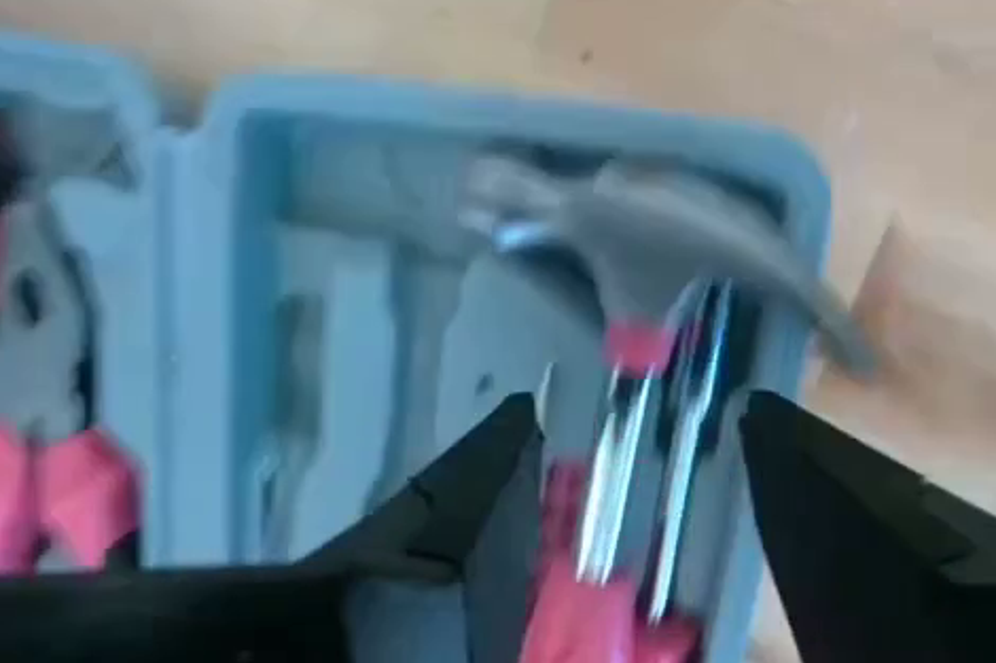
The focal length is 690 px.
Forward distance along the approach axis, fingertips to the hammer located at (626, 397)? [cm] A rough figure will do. 3
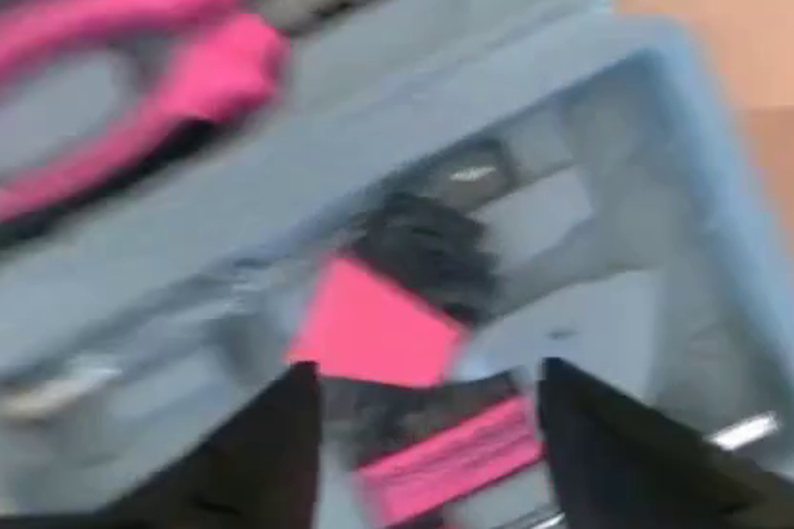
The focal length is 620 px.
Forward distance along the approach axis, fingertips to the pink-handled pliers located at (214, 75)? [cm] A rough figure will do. 6
